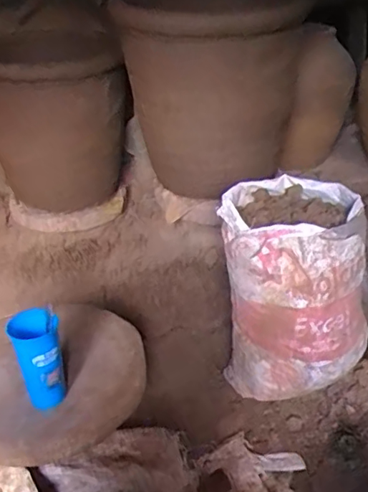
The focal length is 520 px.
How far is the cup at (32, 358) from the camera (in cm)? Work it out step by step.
Edges: (25, 309), (59, 403)
Actual size ≈ 16.2 cm
Size in pixels = √((59 − 25)² + (403 − 309)²) = 100 px
Distance from the camera = focal length × actual size ÷ size in pixels = 520 × 16.2 ÷ 100 = 84.2 cm
